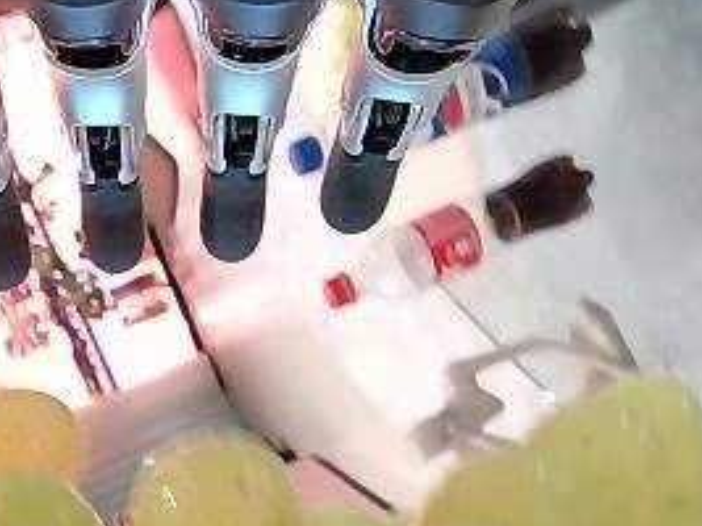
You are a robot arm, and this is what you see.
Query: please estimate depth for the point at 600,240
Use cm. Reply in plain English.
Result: It's roughly 74.4 centimeters from the lens.
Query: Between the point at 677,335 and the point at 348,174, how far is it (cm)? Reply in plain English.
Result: Around 58.4 centimeters.
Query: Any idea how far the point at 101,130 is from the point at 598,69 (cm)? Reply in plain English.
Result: Around 56.9 centimeters, point to point.
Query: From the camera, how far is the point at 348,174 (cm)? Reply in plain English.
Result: Depth: 19.2 centimeters.
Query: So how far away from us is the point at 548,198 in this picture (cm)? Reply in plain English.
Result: 70.8 centimeters from the camera.
